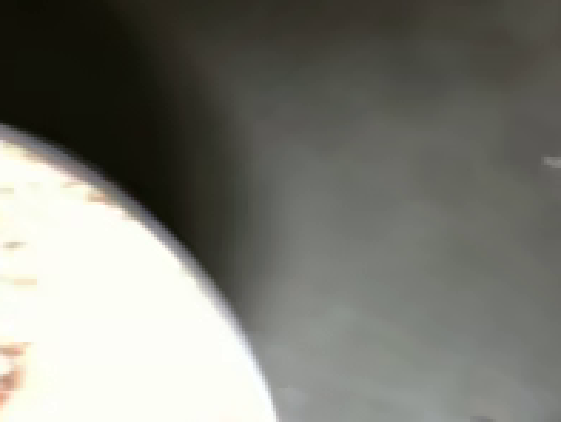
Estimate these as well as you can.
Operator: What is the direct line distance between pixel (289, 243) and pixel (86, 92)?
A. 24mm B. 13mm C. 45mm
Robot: C
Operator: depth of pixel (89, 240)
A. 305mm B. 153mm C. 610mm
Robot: B
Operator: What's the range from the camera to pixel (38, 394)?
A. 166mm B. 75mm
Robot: A
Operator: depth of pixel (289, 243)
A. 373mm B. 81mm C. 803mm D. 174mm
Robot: D
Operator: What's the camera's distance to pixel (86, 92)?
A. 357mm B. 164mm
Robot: B
